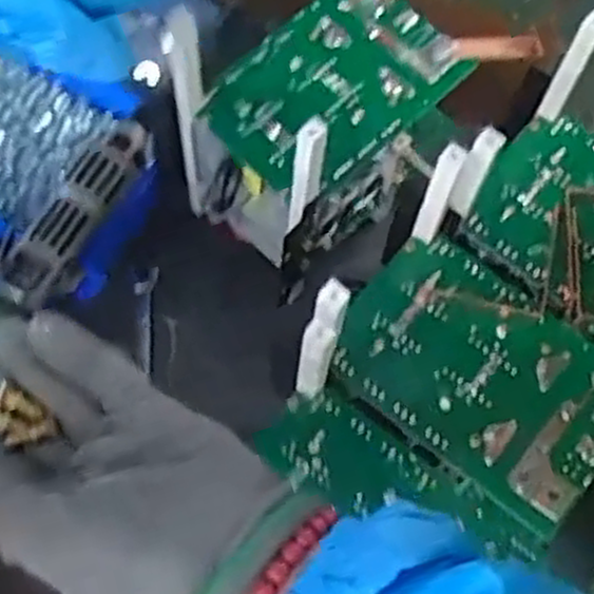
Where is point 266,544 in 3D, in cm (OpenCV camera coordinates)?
(-1.1, 8.7, 29.1)

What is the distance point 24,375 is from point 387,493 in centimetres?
20.7

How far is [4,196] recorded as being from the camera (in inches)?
24.46

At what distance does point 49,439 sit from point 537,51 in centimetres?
42.0

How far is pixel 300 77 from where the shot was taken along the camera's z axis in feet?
1.811

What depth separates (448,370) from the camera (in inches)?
18.99

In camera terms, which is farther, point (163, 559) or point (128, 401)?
point (128, 401)

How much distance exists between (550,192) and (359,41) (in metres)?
0.160

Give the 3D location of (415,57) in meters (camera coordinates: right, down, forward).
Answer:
(0.078, -0.158, 0.563)

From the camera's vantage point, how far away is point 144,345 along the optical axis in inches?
24.15

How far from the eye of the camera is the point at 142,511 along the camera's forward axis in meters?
0.291

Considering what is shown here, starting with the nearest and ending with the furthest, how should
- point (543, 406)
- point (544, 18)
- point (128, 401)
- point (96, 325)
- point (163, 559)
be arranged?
point (163, 559), point (128, 401), point (543, 406), point (96, 325), point (544, 18)

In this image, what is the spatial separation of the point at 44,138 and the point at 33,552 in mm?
428

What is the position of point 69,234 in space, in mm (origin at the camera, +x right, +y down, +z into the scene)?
(-146, -40, 539)

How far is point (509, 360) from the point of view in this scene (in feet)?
1.595

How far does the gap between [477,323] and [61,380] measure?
25.2cm

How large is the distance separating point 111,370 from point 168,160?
30.1 centimetres

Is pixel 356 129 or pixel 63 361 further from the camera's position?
pixel 356 129

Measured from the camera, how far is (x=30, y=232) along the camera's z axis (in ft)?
1.766

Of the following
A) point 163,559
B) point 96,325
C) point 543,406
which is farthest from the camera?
point 96,325

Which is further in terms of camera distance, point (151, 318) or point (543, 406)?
point (151, 318)

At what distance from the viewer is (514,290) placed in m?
0.500

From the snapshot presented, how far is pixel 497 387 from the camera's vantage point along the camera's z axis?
1.575ft
